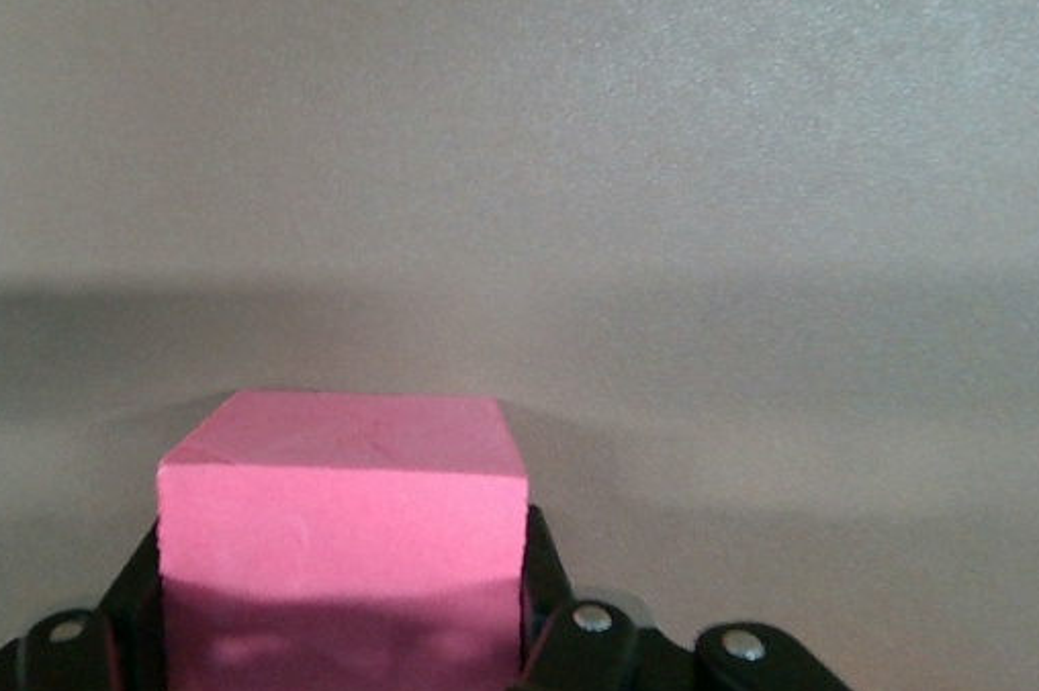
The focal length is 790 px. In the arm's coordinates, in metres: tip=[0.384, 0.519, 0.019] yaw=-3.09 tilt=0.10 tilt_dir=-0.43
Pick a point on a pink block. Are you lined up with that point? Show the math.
Pink block: at (342, 532)
Spot straight below the gripper: (351, 536)
Offset right in the image ≈ 0.004 m
Offset up in the image ≈ 0.018 m
Image right, in the arm's axes = (cos(yaw), sin(yaw)) = (cos(-3.09), sin(-3.09)) = (-0.999, -0.052)
Image up, in the arm's axes = (-sin(yaw), cos(yaw)) = (0.052, -0.999)
Move = offset right × image right + offset up × image up = 0.004 × (-0.999, -0.052) + 0.018 × (0.052, -0.999) = (-0.003, -0.018) m
Target = tip + move = (0.384, 0.519) + (-0.003, -0.018) = (0.381, 0.501) m
Distance to move = √((-0.003)² + (-0.018)²) = 0.018 m
Lined up (within 0.02 m)? 0.018 < 0.02, so yes
